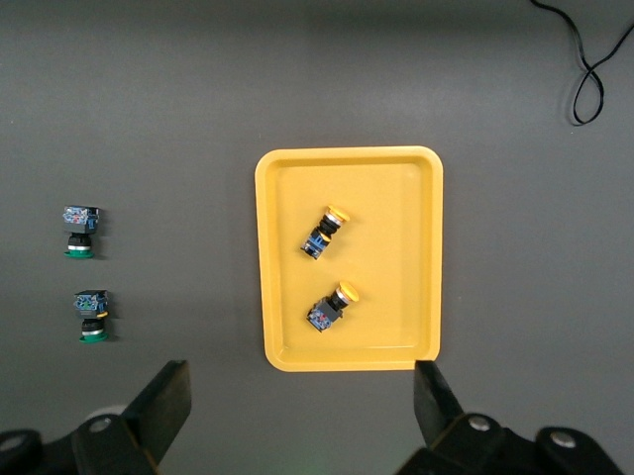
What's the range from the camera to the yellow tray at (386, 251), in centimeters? 58.7 cm
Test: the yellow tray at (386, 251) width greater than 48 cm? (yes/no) No
